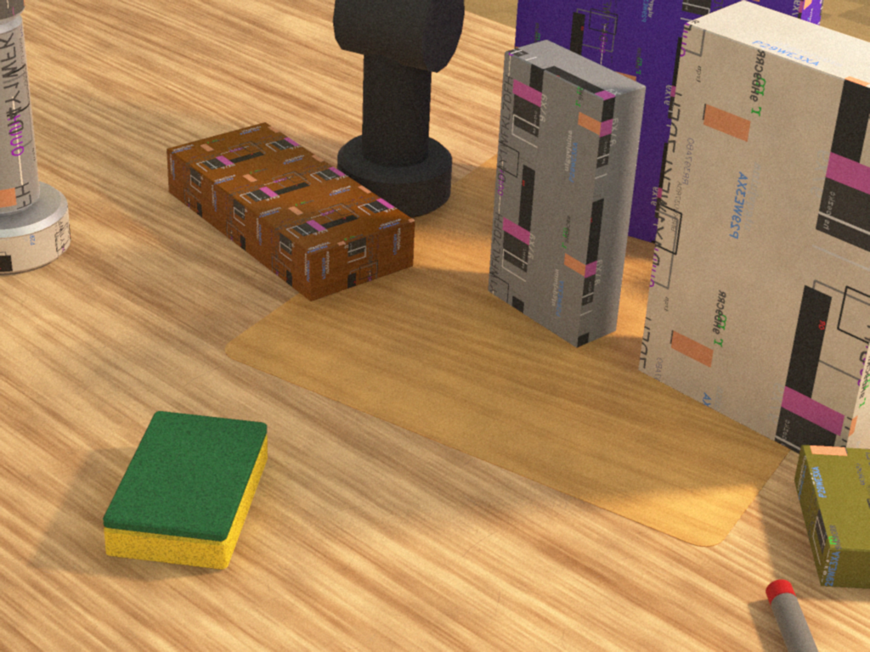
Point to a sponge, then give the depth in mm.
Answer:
(187, 490), 839 mm

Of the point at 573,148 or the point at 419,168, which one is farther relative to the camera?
the point at 419,168

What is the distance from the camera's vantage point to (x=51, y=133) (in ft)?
4.120

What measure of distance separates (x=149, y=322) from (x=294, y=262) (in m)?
0.104

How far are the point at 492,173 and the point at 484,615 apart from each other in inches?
19.69

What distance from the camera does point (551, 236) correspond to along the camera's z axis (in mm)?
1003

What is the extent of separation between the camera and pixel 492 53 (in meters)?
1.436

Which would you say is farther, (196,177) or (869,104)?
(196,177)

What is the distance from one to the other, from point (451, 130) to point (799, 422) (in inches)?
18.63

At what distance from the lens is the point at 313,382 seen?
97.4 cm

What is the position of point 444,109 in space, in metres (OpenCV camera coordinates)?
(0.008, -0.181, 1.326)

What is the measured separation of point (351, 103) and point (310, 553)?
580 millimetres

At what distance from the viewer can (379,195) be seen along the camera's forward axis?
114.4 cm

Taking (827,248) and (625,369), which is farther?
(625,369)

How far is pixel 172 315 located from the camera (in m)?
1.034

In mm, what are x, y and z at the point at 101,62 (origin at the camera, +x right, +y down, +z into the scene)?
(-291, -230, 1380)

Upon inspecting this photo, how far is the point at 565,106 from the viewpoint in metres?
0.954

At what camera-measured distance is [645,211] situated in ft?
3.718
